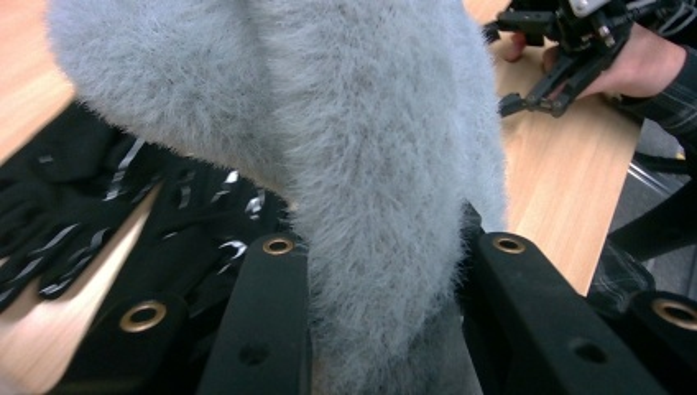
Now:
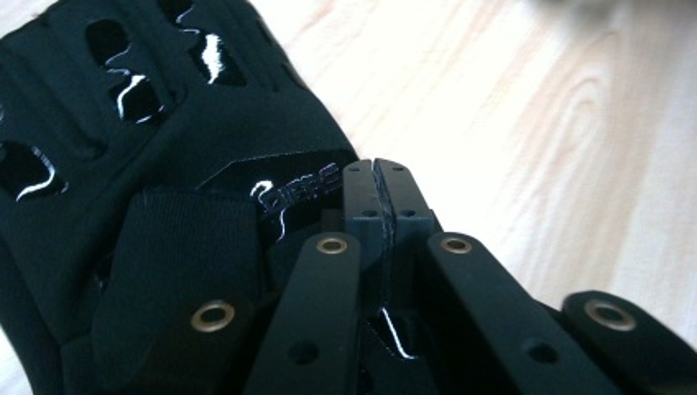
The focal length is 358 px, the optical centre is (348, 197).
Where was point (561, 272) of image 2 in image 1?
hidden
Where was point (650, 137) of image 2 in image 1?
[533, 189]
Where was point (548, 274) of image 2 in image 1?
hidden
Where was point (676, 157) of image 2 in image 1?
[545, 198]
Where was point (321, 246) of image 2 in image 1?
on the gripper
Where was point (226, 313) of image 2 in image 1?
on the gripper
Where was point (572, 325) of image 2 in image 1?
on the gripper
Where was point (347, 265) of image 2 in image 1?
on the gripper
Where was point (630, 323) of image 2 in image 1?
on the gripper
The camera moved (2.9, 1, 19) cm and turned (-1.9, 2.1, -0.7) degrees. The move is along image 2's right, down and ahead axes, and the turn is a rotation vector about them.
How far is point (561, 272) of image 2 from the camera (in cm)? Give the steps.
Same point in image 1: hidden, so can't triangulate
Estimated depth: about 12.8 cm
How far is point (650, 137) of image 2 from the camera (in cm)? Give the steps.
Same point in image 1: (533, 189)
Lens distortion: small
Without the rotation = (533, 189) rotated by (1.9, -2.1, 0.7) degrees = (517, 180)
Parallax in x = 517 - 650 = -133 px
Pixels from centre = 517 - 348 = 169 px
Depth = (focal length * move right - pixels from centre * move ahead) / parallax = (358 * 2.9 - 169 * 19) / (-133) = (1038.2 - 3211) / (-133) = -2172.8 / (-133) = 16.3 cm
